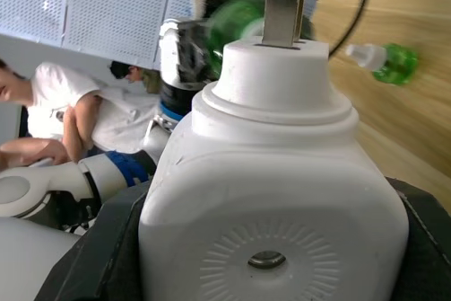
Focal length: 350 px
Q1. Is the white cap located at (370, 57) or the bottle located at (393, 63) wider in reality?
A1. the bottle

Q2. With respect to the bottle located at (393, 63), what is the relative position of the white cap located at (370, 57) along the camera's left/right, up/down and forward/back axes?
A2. left 31 millimeters, up 3 millimeters, back 13 millimeters

